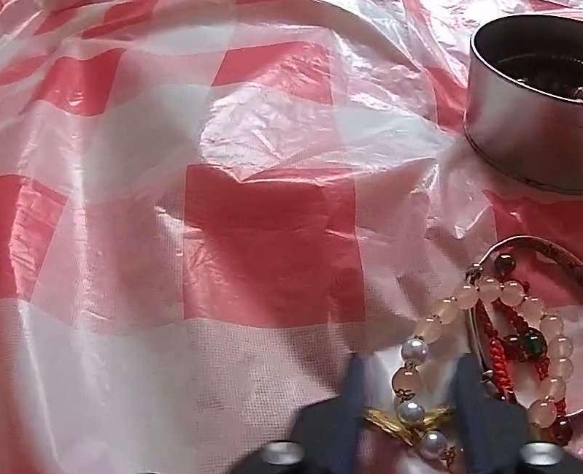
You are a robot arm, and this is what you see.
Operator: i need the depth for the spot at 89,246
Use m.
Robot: 0.144 metres
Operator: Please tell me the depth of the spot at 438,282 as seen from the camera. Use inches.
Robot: 5.2 inches
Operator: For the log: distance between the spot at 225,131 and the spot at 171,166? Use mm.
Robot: 24 millimetres
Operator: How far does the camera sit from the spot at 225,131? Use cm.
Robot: 16.2 centimetres
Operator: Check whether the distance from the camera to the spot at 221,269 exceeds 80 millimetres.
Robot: yes
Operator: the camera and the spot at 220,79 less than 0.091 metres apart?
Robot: no
